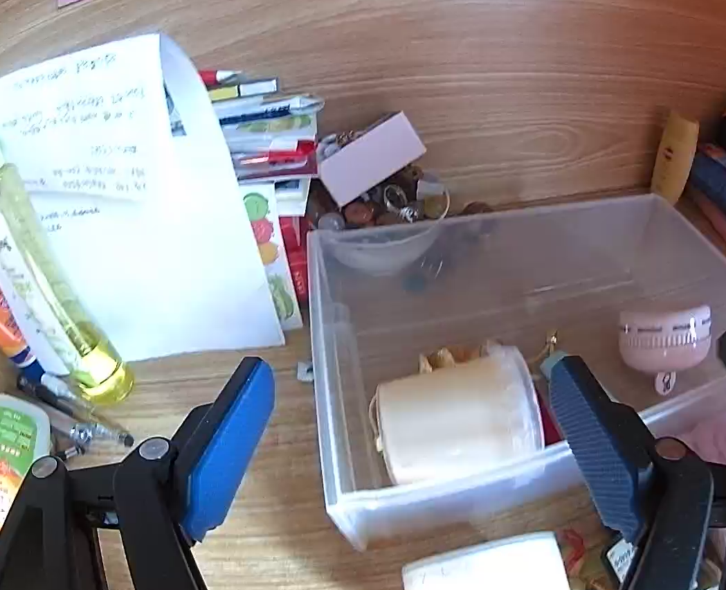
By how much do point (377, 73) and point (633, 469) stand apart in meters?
0.318

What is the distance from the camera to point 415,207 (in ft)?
0.971

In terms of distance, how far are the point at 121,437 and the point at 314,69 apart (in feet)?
0.976

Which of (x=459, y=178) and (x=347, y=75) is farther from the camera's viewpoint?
(x=459, y=178)

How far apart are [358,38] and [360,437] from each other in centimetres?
27.6

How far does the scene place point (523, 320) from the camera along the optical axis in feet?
0.930

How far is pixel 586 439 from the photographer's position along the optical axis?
83 mm

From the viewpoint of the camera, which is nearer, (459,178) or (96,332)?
(96,332)

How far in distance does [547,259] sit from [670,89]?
26.8cm

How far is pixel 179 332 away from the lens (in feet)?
0.912

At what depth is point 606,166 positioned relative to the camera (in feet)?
1.248

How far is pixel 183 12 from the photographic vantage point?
246 millimetres

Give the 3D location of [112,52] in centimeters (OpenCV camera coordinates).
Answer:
(-9.8, -8.6, 12.0)

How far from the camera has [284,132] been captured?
22.0cm

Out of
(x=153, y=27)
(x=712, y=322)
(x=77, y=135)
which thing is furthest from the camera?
(x=153, y=27)

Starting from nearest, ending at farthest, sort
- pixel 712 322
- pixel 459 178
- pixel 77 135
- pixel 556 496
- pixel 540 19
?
pixel 77 135 → pixel 556 496 → pixel 712 322 → pixel 540 19 → pixel 459 178

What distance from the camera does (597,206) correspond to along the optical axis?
254mm

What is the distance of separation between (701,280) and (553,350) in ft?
0.384

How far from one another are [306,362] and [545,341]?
6.26 inches

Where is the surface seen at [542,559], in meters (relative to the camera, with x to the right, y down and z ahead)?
(0.063, 0.103, 0.128)

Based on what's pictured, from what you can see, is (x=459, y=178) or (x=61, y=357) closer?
(x=61, y=357)

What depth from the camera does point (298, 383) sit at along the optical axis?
0.877ft

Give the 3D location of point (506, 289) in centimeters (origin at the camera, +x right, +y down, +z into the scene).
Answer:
(10.6, -0.3, 30.3)
